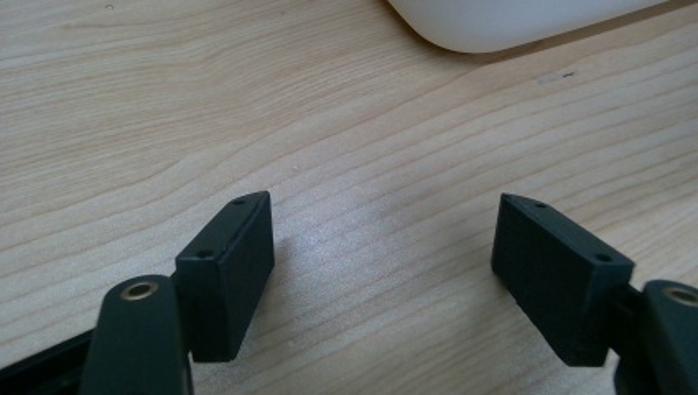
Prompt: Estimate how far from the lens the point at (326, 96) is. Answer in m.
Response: 0.140 m.

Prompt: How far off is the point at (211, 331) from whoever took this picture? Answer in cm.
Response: 6.8 cm.

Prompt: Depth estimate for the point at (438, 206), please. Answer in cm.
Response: 11.7 cm.

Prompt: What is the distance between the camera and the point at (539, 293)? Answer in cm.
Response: 7.3 cm.

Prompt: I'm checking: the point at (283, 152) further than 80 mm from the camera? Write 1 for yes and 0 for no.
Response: 1

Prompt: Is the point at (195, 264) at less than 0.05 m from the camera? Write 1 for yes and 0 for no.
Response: 0

